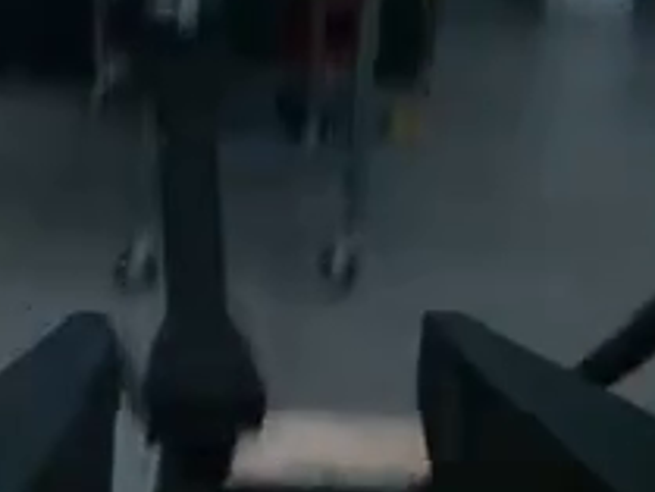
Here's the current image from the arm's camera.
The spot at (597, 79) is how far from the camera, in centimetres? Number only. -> 506.9
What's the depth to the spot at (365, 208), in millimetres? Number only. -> 3489
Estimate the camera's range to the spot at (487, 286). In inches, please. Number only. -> 116.2
